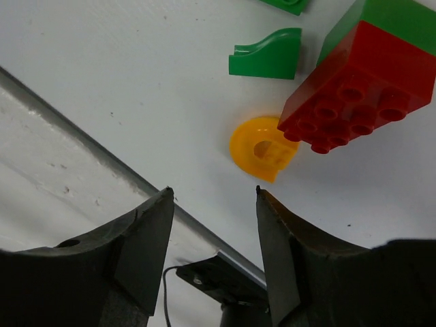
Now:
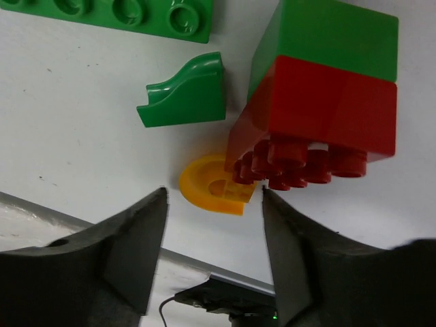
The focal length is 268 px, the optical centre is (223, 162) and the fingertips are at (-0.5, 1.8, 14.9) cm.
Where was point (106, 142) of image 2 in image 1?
[183, 90]
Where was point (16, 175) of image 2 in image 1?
[92, 107]
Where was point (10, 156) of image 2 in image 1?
[96, 88]
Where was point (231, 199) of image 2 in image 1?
[268, 163]
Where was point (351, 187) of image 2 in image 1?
[378, 163]
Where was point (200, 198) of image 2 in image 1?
[243, 158]
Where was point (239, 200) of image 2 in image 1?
[275, 166]
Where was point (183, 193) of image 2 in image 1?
[231, 151]
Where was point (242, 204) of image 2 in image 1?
[276, 171]
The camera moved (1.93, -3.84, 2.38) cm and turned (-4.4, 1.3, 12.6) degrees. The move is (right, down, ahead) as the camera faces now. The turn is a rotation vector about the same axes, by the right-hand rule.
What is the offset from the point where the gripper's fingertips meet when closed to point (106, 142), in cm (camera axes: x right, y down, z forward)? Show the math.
Same point in image 1: (183, 90)
Lens distortion: small
Corrected for the turn = (183, 90) rotated by (4.4, -1.3, -12.6) degrees = (158, 79)
Shift in y = 79 - 142 = -63 px
Pixels from centre = 79 - 162 = -83 px
Depth = (focal length * move down - pixels from centre * move ahead) / shift = (268 * (-3.84) - (-83) * 2.38) / (-63) = (-1029.12 - (-197.54)) / (-63) = -831.58 / (-63) = 13.2 cm
Right of the camera = (x - centre x) * depth / focal length = (106 - 223) * 13.2 / 268 = -5.8 cm
Down from the camera = (y - centre y) * depth / focal length = (142 - 162) * 13.2 / 268 = -1.0 cm
Offset = (right, down, depth) - fingertips = (-5.8, -1.0, 13.2) - (-0.5, 1.8, 14.9) = (-5.3, -2.8, -1.7) cm
Between the fingers? no
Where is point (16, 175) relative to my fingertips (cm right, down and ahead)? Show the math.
Same point in image 1: (92, 107)
Lens distortion: small
Corrected for the turn = (92, 107) rotated by (4.4, -1.3, -12.6) degrees = (71, 116)
Shift in y = 116 - 175 = -59 px
Pixels from centre = 116 - 162 = -46 px
Depth = (focal length * move down - pixels from centre * move ahead) / shift = (268 * (-3.84) - (-46) * 2.38) / (-59) = (-1029.12 - (-109.48)) / (-59) = -919.64 / (-59) = 15.6 cm
Right of the camera ≈ -12.2 cm
Down from the camera ≈ 0.8 cm
Offset = (right, down, depth) - fingertips = (-12.2, 0.8, 15.6) - (-0.5, 1.8, 14.9) = (-11.7, -1.0, 0.7) cm
Between the fingers? no
